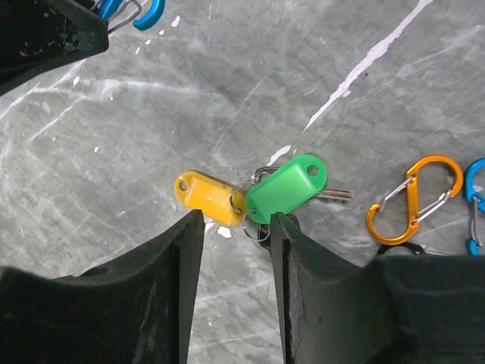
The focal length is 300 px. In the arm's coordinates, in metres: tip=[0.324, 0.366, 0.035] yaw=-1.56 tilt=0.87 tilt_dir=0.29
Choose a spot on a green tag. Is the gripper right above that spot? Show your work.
Green tag: pixel (300, 178)
Spot straight below the gripper: (252, 208)
Error right in the picture ≈ 0.026 m
Error up in the picture ≈ 0.018 m
Picture right, in the arm's axes = (cos(yaw), sin(yaw)) = (cos(-1.56), sin(-1.56)) = (0.011, -1.000)
Picture up, in the arm's axes = (-sin(yaw), cos(yaw)) = (1.000, 0.011)
Move = error right × picture right + error up × picture up = 0.026 × (0.011, -1.000) + 0.018 × (1.000, 0.011) = (0.018, -0.026) m
Target = tip + move = (0.324, 0.366) + (0.018, -0.026) = (0.342, 0.340) m
Length of the move = √(0.018² + (-0.026)²) = 0.032 m
Lined up (within 0.02 m)? 0.032 ≥ 0.02, so no
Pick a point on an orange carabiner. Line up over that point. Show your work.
Orange carabiner: pixel (414, 218)
Spot straight below the gripper: (252, 208)
Error right in the picture ≈ 0.082 m
Error up in the picture ≈ -0.001 m
Picture right, in the arm's axes = (cos(yaw), sin(yaw)) = (cos(-1.56), sin(-1.56)) = (0.011, -1.000)
Picture up, in the arm's axes = (-sin(yaw), cos(yaw)) = (1.000, 0.011)
Move = error right × picture right + error up × picture up = 0.082 × (0.011, -1.000) + (-0.001) × (1.000, 0.011) = (0.000, -0.082) m
Target = tip + move = (0.324, 0.366) + (0.000, -0.082) = (0.324, 0.284) m
Length of the move = √(0.000² + (-0.082)²) = 0.082 m
Already lined up (within 0.02 m)? 0.082 ≥ 0.02, so no
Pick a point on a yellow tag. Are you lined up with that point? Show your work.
Yellow tag: pixel (198, 191)
Spot straight below the gripper: (252, 208)
Error right in the picture ≈ -0.034 m
Error up in the picture ≈ 0.008 m
Picture right, in the arm's axes = (cos(yaw), sin(yaw)) = (cos(-1.56), sin(-1.56)) = (0.011, -1.000)
Picture up, in the arm's axes = (-sin(yaw), cos(yaw)) = (1.000, 0.011)
Move = error right × picture right + error up × picture up = -0.034 × (0.011, -1.000) + 0.008 × (1.000, 0.011) = (0.008, 0.034) m
Target = tip + move = (0.324, 0.366) + (0.008, 0.034) = (0.332, 0.400) m
Length of the move = √(0.008² + 0.034²) = 0.035 m
Lined up (within 0.02 m)? 0.035 ≥ 0.02, so no
